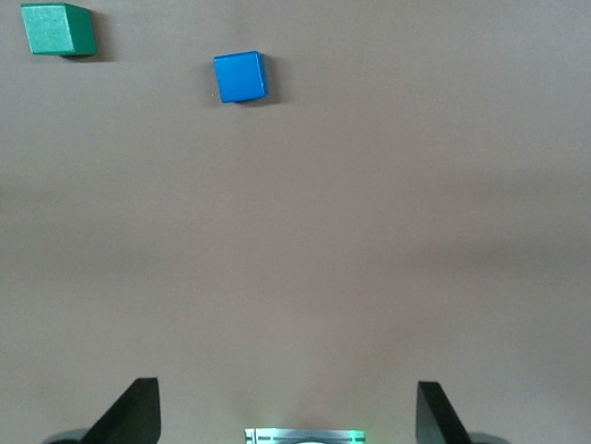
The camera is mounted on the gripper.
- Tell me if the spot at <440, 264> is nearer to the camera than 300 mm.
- No
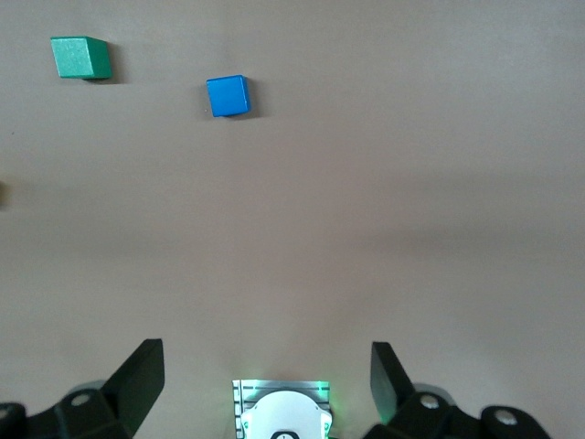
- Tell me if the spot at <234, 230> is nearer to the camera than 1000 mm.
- Yes
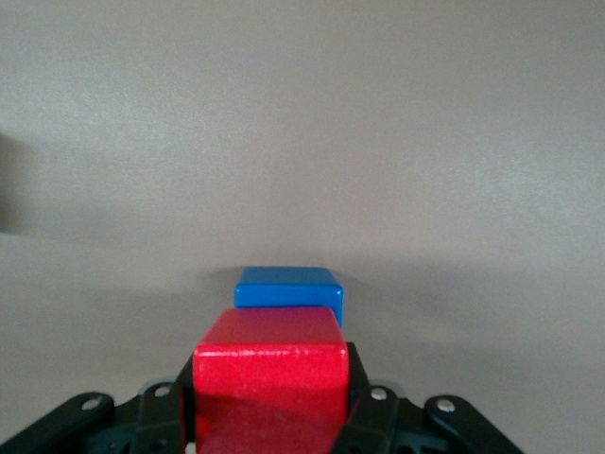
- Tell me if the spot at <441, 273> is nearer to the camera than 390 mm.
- Yes
